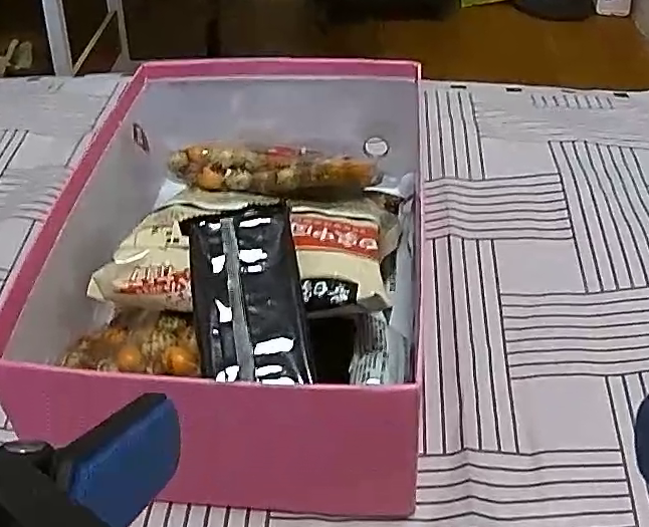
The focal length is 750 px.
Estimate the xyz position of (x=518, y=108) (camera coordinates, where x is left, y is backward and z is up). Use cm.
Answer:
(-17.9, -66.9, 14.3)

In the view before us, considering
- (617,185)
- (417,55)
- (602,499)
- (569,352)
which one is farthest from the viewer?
(417,55)

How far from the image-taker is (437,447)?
40.0 centimetres

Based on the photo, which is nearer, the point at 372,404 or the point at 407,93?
the point at 372,404

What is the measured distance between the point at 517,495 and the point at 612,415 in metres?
0.082

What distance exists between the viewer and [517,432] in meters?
0.406

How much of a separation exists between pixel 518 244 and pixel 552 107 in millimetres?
203

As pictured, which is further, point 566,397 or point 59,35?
point 59,35

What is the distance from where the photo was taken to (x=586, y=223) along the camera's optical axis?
53.4cm

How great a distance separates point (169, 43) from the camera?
1632 millimetres

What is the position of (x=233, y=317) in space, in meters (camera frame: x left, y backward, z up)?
(0.045, -0.370, -0.027)

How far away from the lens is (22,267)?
1.213ft

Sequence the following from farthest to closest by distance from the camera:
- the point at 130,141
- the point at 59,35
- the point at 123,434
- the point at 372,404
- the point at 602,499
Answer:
the point at 59,35 > the point at 130,141 > the point at 602,499 > the point at 372,404 > the point at 123,434

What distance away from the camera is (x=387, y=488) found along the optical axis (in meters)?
0.345

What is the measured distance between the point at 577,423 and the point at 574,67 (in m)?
1.404

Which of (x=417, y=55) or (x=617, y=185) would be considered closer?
(x=617, y=185)

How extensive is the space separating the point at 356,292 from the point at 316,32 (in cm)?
146.8

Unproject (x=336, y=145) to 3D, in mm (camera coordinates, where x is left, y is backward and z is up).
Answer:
(-8, -560, 89)

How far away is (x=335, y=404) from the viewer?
1.000 feet

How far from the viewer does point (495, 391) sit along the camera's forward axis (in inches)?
16.83

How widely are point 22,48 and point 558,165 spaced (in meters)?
1.407

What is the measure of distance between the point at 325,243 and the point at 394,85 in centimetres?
16.7

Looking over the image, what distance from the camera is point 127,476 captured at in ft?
0.375
